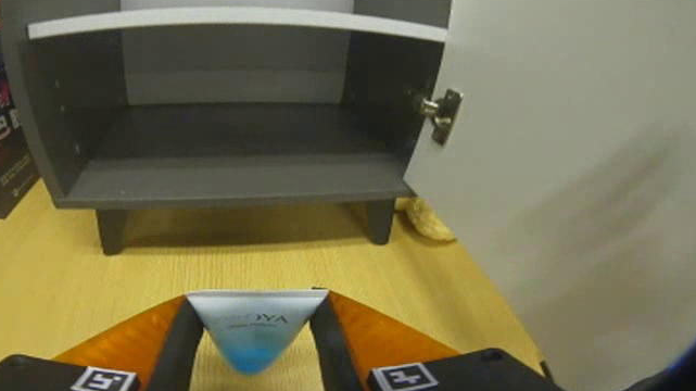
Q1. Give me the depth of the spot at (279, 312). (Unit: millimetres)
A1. 145

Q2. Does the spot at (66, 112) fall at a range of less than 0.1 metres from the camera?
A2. No

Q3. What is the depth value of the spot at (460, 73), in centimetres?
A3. 29.8

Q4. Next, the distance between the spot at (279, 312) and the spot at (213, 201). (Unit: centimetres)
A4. 21.0

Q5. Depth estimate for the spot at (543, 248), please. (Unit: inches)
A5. 9.1

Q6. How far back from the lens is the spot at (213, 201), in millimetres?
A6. 322

